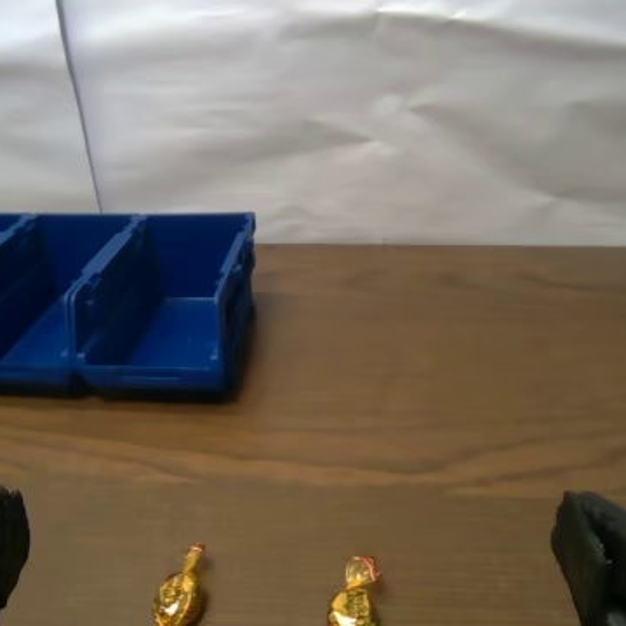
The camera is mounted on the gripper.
Should the robot move its gripper left or right to get away from the gold candy at pixel 178,602?
a) right b) left
a
which vertical way in the frame should the gripper move to line up with the gold candy at pixel 178,602?
a) up b) down
b
